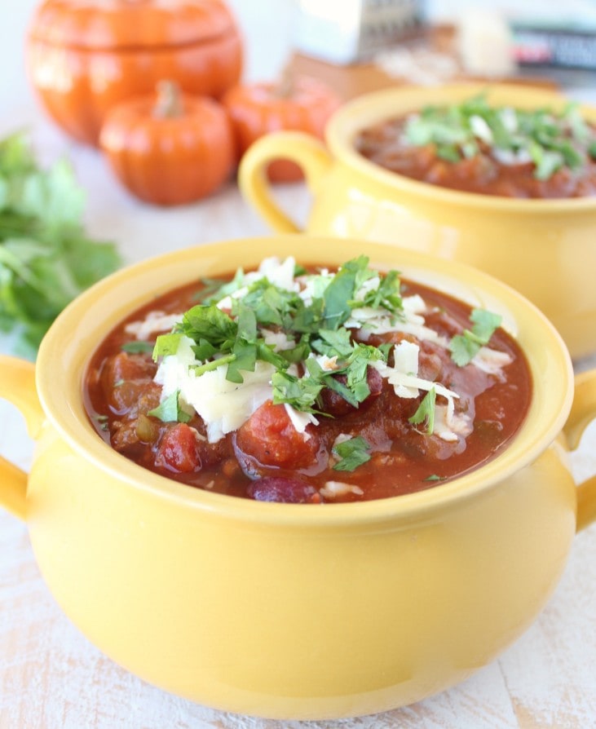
Prompt: In this picture, how far from the camera is the diced tomato chunk at (277, 439) (cm)?
Response: 31.5

Prompt: 25 centimeters — is the small orange pumpkin at (169, 145) closer than that to the camera?
Response: no

Prompt: i need the depth for the chopped cilantro garnish at (474, 336)
In cm, please.
Response: 35.5

Prompt: Give me the range from the camera to the kidney bean at (283, 491). In cm, please.
Response: 30.6

Prompt: How much is the distance from the diced tomato chunk at (277, 439) to the small orange pumpkin at (169, 145) (cm)?
Response: 31.3

